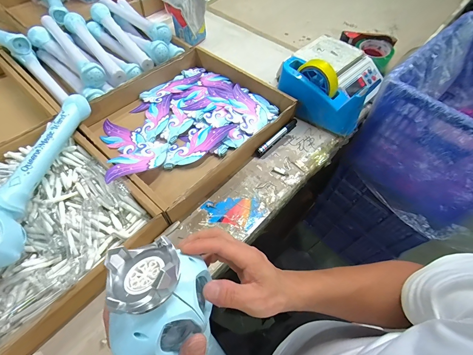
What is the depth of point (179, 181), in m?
0.53
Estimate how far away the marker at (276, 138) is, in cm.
56.0
